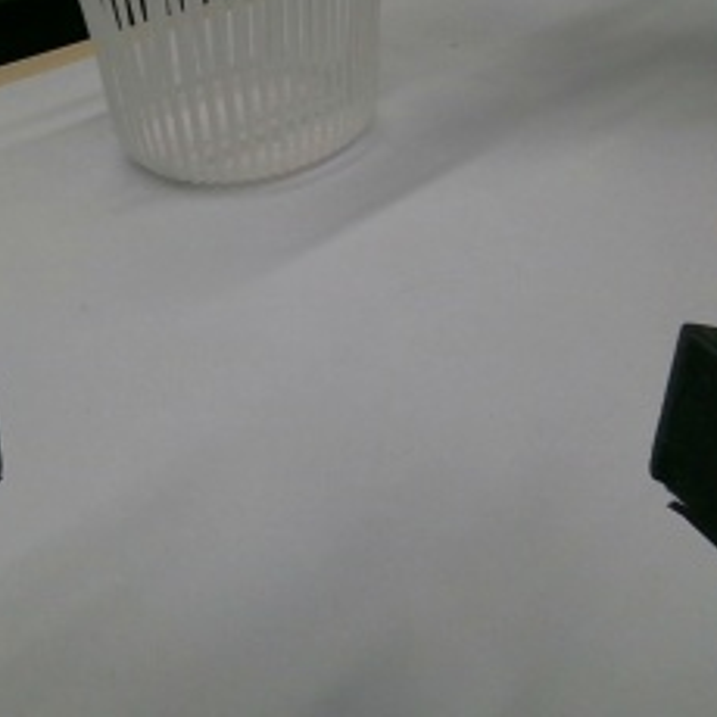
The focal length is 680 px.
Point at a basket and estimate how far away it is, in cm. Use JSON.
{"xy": [241, 63], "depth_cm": 26.3}
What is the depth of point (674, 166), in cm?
29.1
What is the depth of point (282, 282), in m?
0.244
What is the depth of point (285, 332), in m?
0.223
